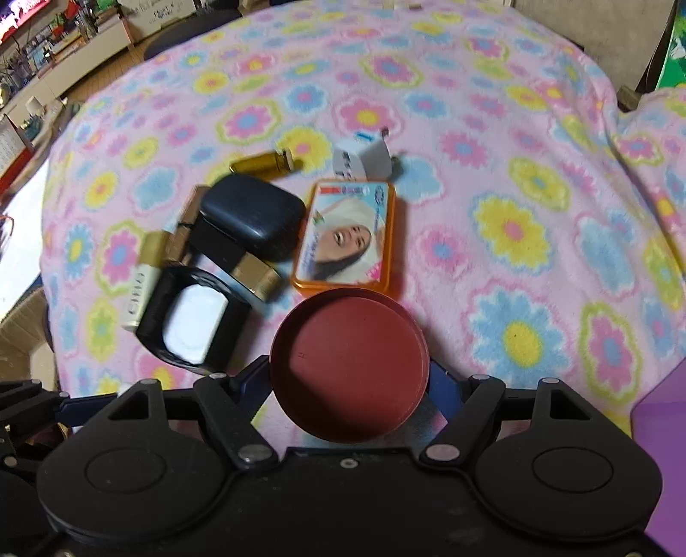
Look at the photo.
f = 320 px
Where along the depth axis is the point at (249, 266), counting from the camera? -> 19.6 cm
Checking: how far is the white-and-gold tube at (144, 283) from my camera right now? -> 20.3 cm
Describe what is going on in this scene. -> A black gripper is holding a round item above a surface covered with soft, flower-patterned fabric. A small group of personal items, including tubes and cases, is gathered in front of it. A cluttered room can be seen in the background.
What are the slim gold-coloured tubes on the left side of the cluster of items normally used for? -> They look like lipstick or lip balm tubes, which are normally used for applying colour or balm to the lips.
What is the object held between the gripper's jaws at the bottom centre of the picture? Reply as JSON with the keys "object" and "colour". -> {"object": "shallow round dish or lid", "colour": "dark red"}
